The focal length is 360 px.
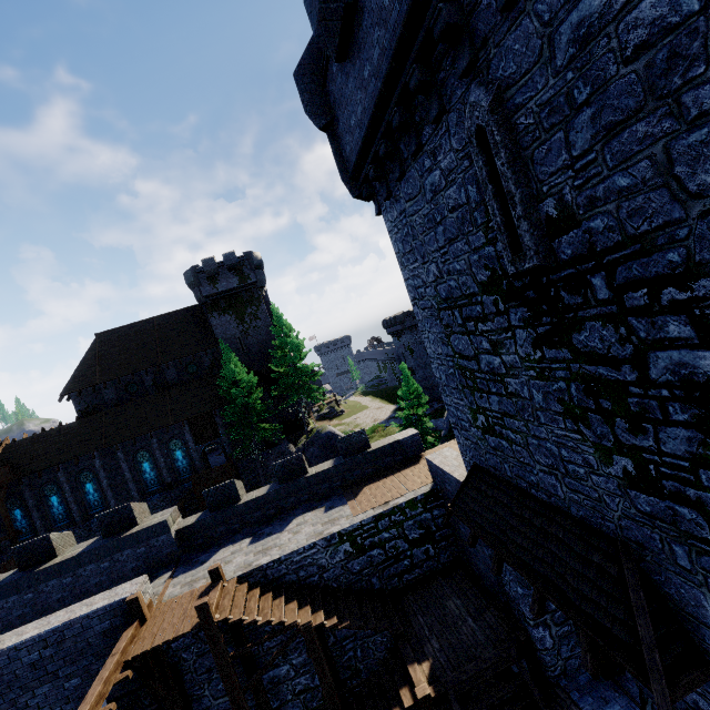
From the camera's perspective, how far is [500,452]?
791cm

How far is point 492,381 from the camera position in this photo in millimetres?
7289

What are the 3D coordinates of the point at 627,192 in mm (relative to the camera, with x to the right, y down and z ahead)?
(2793, -1667, 3641)

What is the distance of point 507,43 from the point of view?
4383 millimetres

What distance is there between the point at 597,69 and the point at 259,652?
15.8m

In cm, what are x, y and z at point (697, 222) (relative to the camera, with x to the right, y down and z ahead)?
(306, -118, 317)

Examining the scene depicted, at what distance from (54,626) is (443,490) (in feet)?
40.1

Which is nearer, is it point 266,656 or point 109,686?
point 109,686

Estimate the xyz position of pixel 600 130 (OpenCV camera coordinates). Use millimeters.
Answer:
(2551, -2332, 3686)

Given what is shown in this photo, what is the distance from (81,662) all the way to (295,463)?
8535 mm

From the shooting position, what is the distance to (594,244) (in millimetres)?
4176

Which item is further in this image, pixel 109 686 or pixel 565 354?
pixel 109 686

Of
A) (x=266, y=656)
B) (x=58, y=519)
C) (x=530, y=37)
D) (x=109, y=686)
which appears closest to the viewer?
(x=530, y=37)

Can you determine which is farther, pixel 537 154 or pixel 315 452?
pixel 315 452

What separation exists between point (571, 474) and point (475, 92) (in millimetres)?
6060

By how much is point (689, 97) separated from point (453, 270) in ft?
14.6

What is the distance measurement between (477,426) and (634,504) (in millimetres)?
3817

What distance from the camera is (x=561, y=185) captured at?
4.32 metres

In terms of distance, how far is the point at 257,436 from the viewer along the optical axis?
110 ft

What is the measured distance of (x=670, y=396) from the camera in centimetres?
391

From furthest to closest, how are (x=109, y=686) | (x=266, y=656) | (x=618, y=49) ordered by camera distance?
(x=266, y=656)
(x=109, y=686)
(x=618, y=49)

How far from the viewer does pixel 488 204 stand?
17.9 feet

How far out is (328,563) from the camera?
12000 mm
